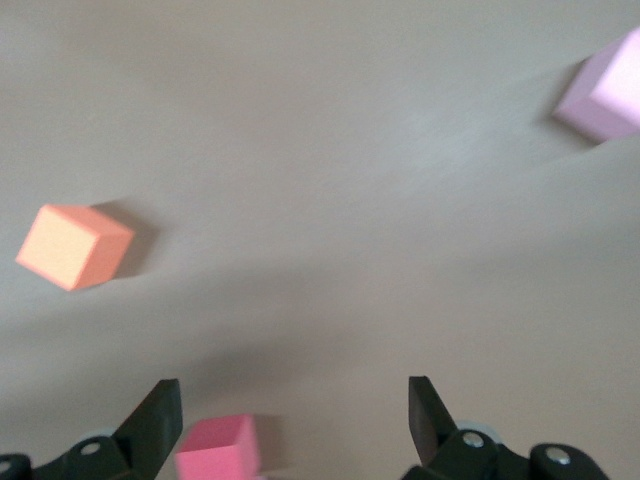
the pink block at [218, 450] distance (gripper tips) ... 258 mm
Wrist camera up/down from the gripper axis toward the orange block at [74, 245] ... up
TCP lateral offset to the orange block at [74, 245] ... 218 mm to the left
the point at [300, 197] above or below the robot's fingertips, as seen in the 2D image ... above
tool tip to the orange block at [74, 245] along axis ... 201 mm
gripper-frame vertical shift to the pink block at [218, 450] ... 160 mm down
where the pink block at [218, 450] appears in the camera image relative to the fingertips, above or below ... below
